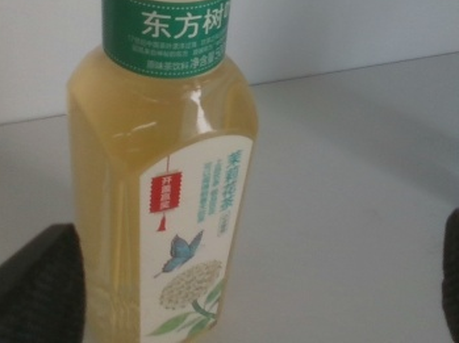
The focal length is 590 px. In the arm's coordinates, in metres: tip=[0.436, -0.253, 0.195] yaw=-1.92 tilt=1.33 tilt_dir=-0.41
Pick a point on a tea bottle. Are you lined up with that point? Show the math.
Tea bottle: pixel (162, 133)
Where the gripper would land if lowered vertically: below the picture
Error right in the picture ≈ -0.027 m
Error up in the picture ≈ 0.080 m
Picture right, in the arm's axes = (cos(yaw), sin(yaw)) = (cos(-1.92), sin(-1.92)) = (-0.342, -0.940)
Picture up, in the arm's axes = (-sin(yaw), cos(yaw)) = (0.940, -0.342)
Move = error right × picture right + error up × picture up = -0.027 × (-0.342, -0.940) + 0.080 × (0.940, -0.342) = (0.084, -0.002) m
Goal = tip + move = (0.436, -0.253) + (0.084, -0.002) = (0.520, -0.255) m
Length of the move = √(0.084² + (-0.002)²) = 0.084 m
Lined up (within 0.02 m)? 0.084 ≥ 0.02, so no
